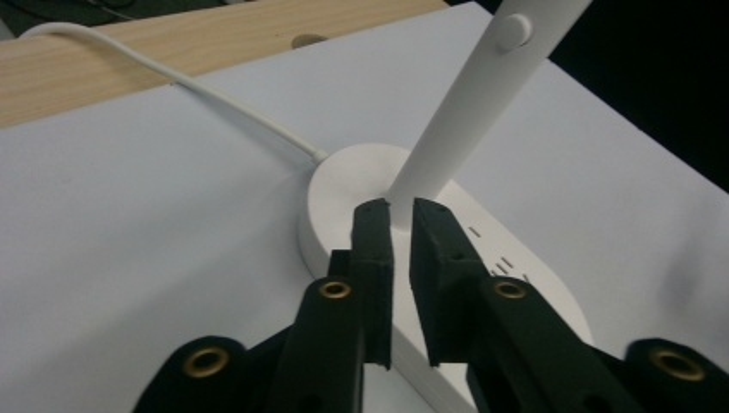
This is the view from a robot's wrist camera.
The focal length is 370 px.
Question: At what distance from the camera does the spot at pixel [423, 49] appear in millimetres?
Answer: 373

Question: Give a pixel on the lamp stem, and its distance along the optical axis in millimetres.
Answer: [468, 104], 136 millimeters

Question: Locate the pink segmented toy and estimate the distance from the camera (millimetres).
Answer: No pink segmented toy in this image.

Question: How far off is the spot at pixel [306, 234] from whoever took this picture in millimetres?
Answer: 189

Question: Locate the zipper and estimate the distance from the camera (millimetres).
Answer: Zipper not found.

Question: Find a round joint knob. Give the pixel, then the depth in millimetres.
Answer: [513, 30], 110 millimeters

